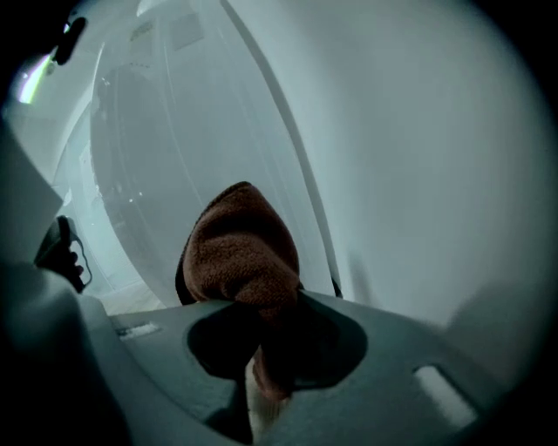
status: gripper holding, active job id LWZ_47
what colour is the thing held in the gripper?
it's a dark reddish brown.

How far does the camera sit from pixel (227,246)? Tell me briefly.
Pixel (227,246) sits about 0.082 m away.

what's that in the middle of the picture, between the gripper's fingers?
a bunched-up fuzzy cloth

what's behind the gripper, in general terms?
smooth, pale, shiny panels

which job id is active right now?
the active job id is LWZ_47.

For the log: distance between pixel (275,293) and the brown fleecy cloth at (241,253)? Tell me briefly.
Looks like 0.033 m.

